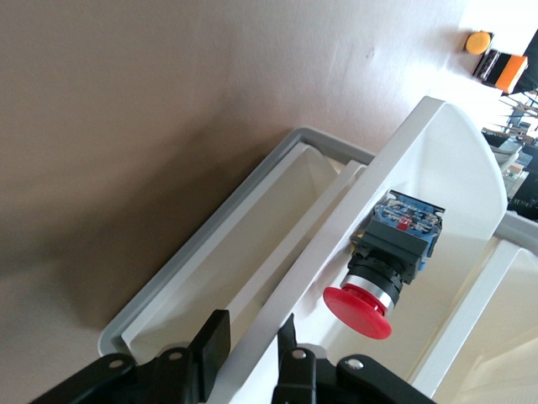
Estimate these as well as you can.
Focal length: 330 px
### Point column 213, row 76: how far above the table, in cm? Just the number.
0.0

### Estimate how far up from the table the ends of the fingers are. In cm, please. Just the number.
13.9

